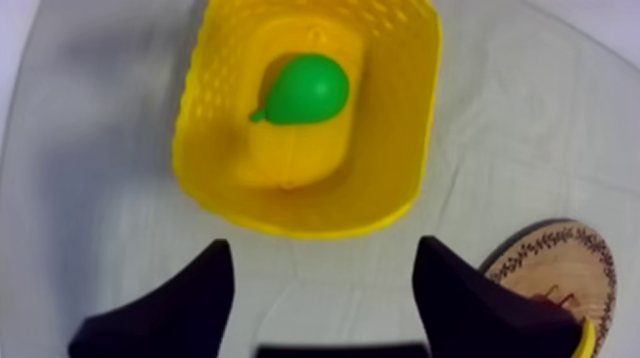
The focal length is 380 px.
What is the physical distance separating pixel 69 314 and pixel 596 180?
729mm

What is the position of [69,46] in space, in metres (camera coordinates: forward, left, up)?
(0.346, 0.293, 0.156)

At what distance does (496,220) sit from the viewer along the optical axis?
41.6cm

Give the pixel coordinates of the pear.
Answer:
(305, 89)

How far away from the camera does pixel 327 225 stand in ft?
0.935

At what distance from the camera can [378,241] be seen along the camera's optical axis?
1.316 ft

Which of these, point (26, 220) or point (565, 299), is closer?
point (26, 220)

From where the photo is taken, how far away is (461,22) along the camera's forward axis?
1.311ft

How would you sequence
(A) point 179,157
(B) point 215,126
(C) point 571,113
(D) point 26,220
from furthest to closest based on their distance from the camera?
(C) point 571,113 → (D) point 26,220 → (B) point 215,126 → (A) point 179,157

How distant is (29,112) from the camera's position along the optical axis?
0.343 m

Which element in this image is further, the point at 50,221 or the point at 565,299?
the point at 565,299

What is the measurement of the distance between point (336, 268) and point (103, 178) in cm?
27.6

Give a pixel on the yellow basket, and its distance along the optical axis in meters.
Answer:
(396,152), 0.328 meters

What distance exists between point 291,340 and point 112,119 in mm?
316

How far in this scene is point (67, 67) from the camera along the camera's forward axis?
348 mm

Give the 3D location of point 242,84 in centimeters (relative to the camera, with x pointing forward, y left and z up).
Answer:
(36.3, 7.8, 9.5)

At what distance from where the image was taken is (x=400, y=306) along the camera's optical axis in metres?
0.405

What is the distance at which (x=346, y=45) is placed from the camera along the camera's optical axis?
377mm

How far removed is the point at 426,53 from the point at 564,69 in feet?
0.924
